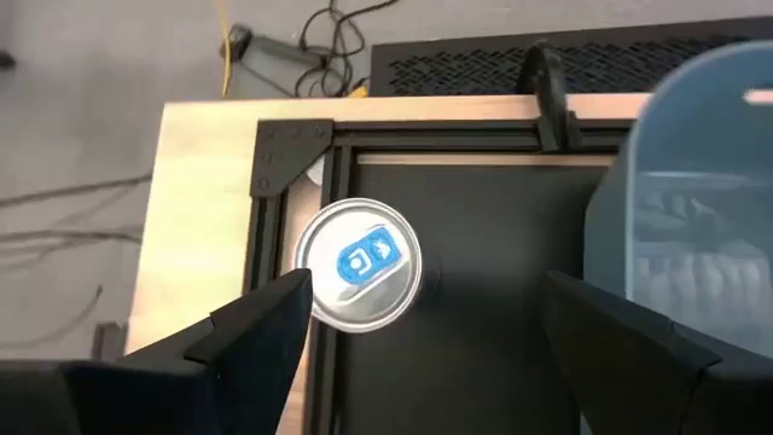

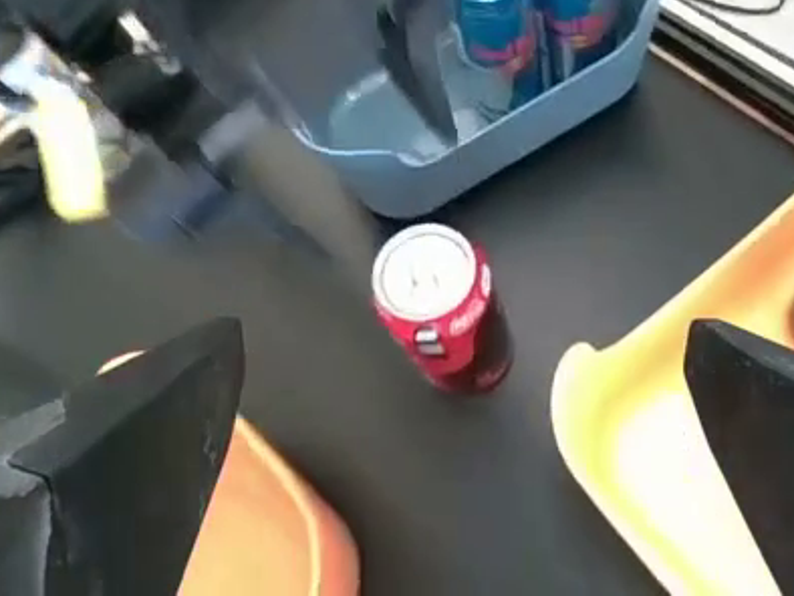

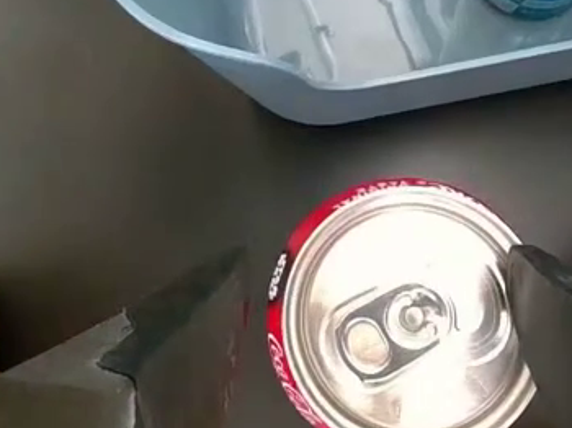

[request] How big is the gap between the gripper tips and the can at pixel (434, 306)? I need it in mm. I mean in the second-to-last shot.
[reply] 221
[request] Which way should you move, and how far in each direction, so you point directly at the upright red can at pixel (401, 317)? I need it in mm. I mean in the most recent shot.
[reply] 5 right; 10 down
